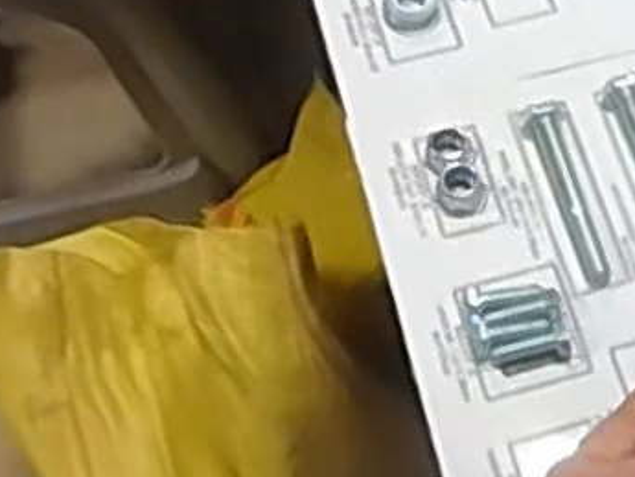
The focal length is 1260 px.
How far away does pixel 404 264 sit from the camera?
50.6 centimetres

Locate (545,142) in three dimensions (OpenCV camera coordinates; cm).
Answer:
(9.6, -4.0, 52.4)

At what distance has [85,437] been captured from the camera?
1.00 meters

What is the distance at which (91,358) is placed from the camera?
3.322 feet

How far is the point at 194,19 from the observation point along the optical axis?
3.904ft

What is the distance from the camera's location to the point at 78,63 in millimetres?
1614

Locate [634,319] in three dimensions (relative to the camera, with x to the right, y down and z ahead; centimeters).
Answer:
(12.4, 3.2, 48.3)

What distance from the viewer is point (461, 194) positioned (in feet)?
1.70

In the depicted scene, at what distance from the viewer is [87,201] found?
4.270 feet

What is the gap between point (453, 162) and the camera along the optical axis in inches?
20.46

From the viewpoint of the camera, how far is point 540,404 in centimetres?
47.4

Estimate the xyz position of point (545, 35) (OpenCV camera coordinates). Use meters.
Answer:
(0.101, -0.090, 0.553)
